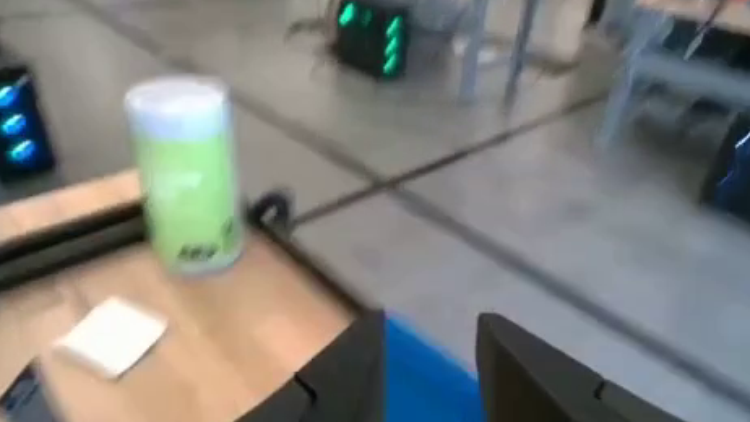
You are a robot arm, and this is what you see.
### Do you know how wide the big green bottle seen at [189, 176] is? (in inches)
Around 4.0in.

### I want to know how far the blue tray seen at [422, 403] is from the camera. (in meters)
Around 0.523m.

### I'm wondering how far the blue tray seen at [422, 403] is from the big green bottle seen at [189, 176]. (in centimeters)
Around 34.1cm.

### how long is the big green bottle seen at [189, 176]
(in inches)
Around 8.9in.

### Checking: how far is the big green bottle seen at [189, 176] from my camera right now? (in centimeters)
Around 56.5cm.

